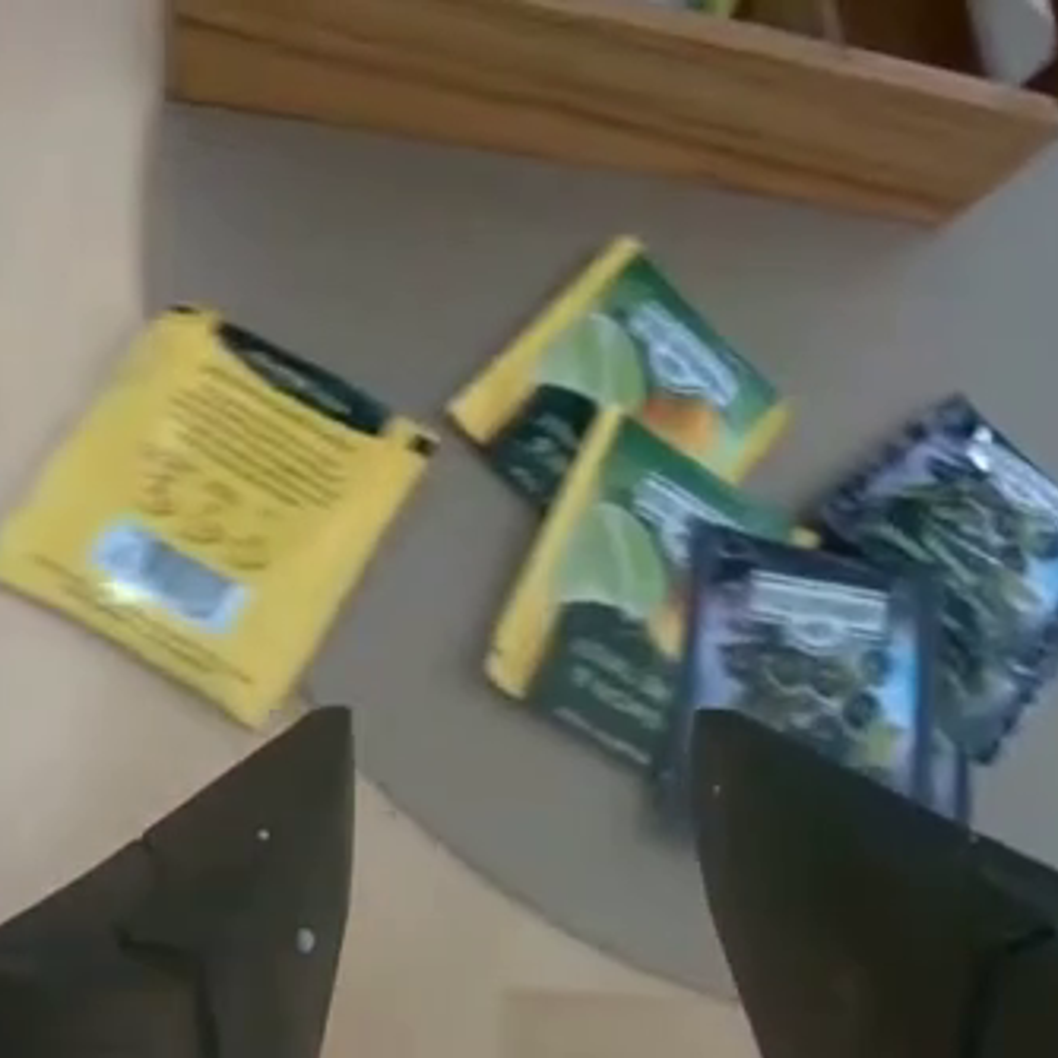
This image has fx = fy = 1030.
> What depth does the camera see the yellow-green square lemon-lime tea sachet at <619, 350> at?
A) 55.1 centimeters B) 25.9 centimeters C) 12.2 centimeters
B
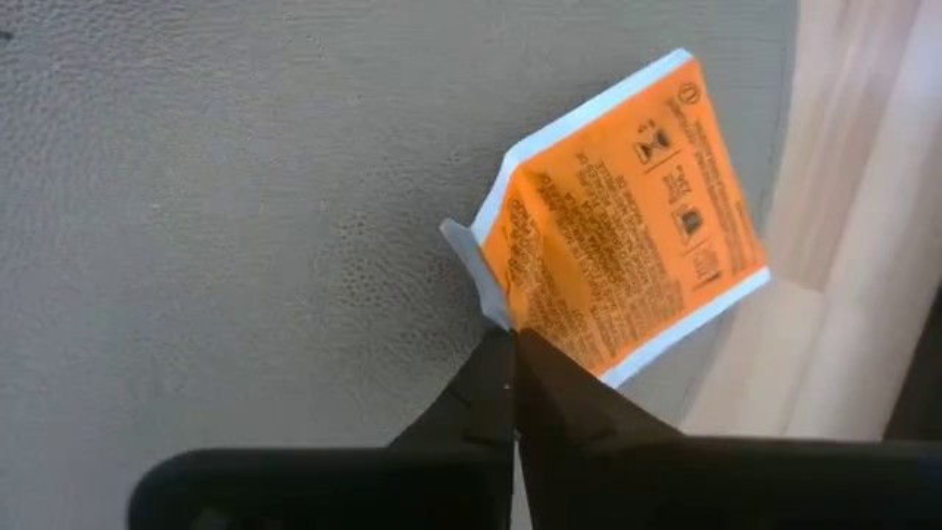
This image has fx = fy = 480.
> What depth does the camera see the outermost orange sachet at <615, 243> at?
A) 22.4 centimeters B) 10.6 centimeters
B
